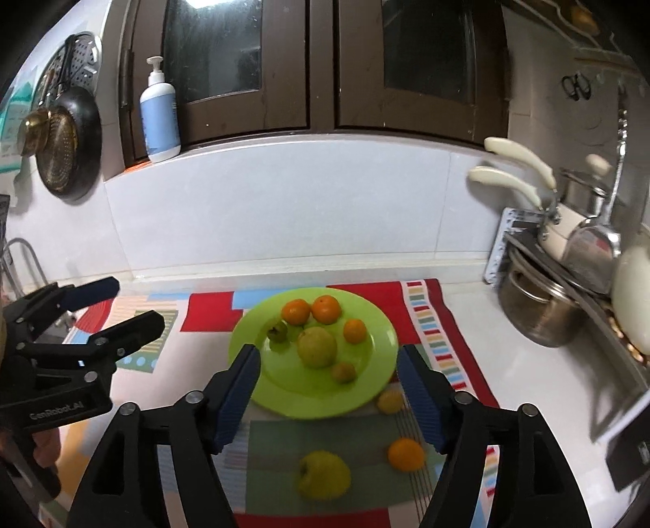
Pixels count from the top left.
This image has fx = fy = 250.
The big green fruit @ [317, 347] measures 5 centimetres across.
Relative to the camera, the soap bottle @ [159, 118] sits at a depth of 26 centimetres.
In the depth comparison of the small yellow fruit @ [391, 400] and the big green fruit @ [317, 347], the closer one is the small yellow fruit.
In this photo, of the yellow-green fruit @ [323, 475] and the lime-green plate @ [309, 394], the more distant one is the lime-green plate.
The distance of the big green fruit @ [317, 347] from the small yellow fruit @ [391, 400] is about 10 centimetres.
